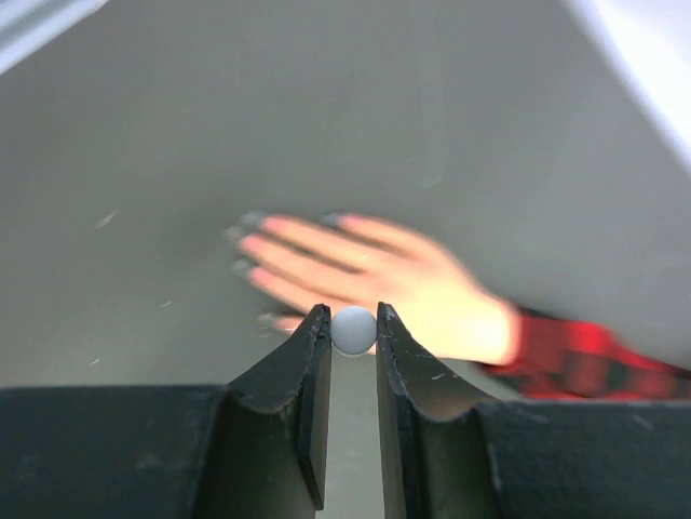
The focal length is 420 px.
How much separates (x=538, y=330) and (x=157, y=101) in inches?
11.63

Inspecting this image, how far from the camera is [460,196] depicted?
34.4cm

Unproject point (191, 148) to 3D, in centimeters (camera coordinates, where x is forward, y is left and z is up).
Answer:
(26.6, 10.1, 7.0)

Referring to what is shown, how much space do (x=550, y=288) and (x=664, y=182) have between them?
219mm

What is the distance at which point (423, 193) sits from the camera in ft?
1.085

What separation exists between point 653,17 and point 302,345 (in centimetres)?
52.0

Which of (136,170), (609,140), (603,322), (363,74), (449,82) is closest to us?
(136,170)

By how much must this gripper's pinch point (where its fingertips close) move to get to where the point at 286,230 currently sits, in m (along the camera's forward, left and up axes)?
(0.121, 0.042, 0.038)

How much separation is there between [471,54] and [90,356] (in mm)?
368

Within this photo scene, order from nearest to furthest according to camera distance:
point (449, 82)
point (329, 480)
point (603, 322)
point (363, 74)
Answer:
point (329, 480), point (363, 74), point (449, 82), point (603, 322)

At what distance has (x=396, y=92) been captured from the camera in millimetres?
332

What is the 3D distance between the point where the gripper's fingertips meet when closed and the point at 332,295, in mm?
123

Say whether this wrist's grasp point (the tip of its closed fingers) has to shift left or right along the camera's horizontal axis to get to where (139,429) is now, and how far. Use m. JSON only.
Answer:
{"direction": "left", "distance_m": 0.018}

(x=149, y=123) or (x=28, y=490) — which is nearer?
(x=28, y=490)

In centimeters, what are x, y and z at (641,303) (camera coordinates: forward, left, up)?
(42.0, -29.3, -4.3)

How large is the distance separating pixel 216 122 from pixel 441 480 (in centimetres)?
27.3

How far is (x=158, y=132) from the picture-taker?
259 mm

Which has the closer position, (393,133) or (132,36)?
(132,36)

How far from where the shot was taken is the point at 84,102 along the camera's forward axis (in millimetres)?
245

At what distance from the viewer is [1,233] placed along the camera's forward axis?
22.3 cm

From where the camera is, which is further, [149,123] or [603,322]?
[603,322]

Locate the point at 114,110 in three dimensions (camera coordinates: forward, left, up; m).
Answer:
(0.251, 0.142, 0.089)

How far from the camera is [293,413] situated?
66 mm

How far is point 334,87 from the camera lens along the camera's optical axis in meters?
0.310

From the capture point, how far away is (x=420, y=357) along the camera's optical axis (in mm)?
95

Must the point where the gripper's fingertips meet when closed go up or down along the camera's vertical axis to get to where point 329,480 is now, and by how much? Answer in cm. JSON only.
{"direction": "down", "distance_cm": 12.6}

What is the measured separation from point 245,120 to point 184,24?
0.072 m
